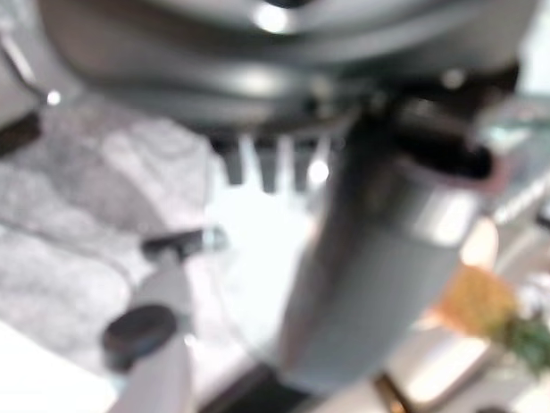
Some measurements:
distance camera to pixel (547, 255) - 588 millimeters.
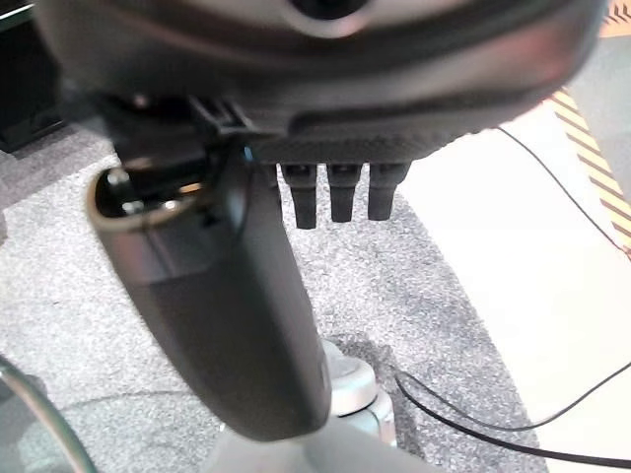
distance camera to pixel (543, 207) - 567 millimeters.
